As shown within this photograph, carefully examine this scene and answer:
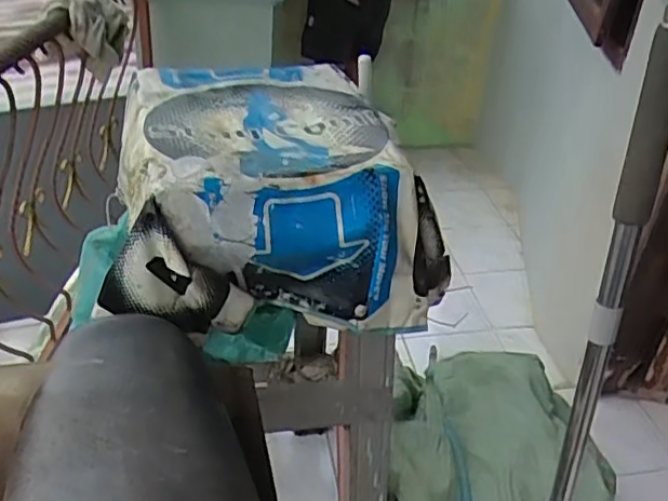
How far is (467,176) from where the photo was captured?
8.803ft

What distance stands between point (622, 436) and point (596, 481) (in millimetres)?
574

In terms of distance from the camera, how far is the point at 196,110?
1002 mm

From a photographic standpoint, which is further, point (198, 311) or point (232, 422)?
point (198, 311)

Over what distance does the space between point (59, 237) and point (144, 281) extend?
126.8cm

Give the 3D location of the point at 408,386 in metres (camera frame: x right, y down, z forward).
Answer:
(0.176, 0.323, 1.585)

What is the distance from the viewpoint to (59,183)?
1.978m

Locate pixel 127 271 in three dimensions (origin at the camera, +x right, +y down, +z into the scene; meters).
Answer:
(-0.258, 0.026, 0.828)

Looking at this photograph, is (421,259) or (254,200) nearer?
(254,200)

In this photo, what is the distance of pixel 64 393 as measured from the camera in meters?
0.713

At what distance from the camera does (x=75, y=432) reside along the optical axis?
68.4cm

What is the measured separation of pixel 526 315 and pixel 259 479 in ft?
5.651

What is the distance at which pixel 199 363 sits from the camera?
780mm

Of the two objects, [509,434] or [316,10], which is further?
[316,10]

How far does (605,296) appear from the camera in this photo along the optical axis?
592 mm

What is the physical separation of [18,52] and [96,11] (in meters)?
0.265

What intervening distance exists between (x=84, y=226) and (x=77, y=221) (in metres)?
0.027

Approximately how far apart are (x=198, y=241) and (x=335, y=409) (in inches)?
17.18

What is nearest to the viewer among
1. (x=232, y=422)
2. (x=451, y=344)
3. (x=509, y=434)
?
(x=232, y=422)

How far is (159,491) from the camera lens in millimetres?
630

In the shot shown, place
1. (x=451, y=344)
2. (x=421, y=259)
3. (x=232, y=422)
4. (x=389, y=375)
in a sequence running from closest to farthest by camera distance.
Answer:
(x=232, y=422), (x=421, y=259), (x=389, y=375), (x=451, y=344)

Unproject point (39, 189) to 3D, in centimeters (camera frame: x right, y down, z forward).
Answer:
(-81.6, -16.9, 184.2)

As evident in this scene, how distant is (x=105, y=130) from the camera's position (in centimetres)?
229.1
